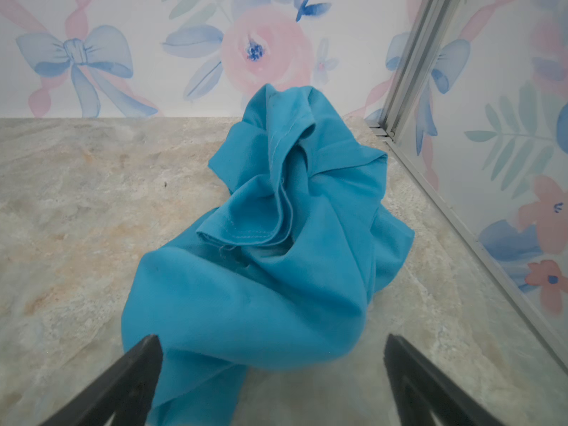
Does the spot at pixel column 431, row 316 lie beyond 40 centimetres of the camera?
No.
If I'm looking through this camera, how far away is the spot at pixel column 362, row 201?
21.3 centimetres.
Guess how far the spot at pixel column 53, row 104 is from the lens.
35.8 centimetres.
Estimate the camera's range to the spot at pixel column 130, row 243.
21.4 centimetres.
What's the distance to the spot at pixel column 170, row 304 from the camera position?
13.0 centimetres.
For this photo, is the spot at pixel column 203, row 347 or the spot at pixel column 133, row 116 closer to the camera?
The spot at pixel column 203, row 347.
Find the real distance, not the image one, between the spot at pixel column 431, row 316 and the spot at pixel column 133, row 116.
47.8 centimetres.
